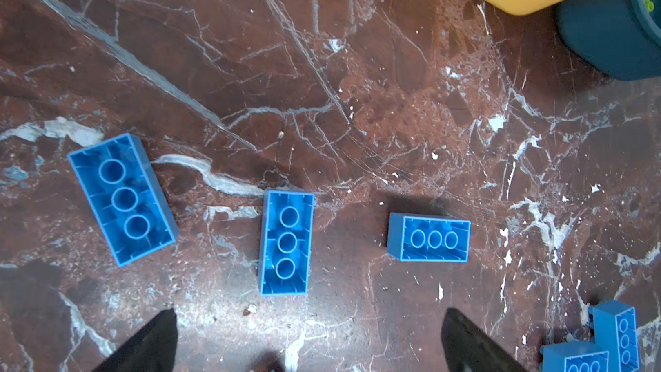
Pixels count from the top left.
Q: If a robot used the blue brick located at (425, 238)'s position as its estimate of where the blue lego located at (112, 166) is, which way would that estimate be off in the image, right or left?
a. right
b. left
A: a
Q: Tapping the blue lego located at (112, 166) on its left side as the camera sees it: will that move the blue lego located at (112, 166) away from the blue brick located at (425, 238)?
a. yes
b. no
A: b
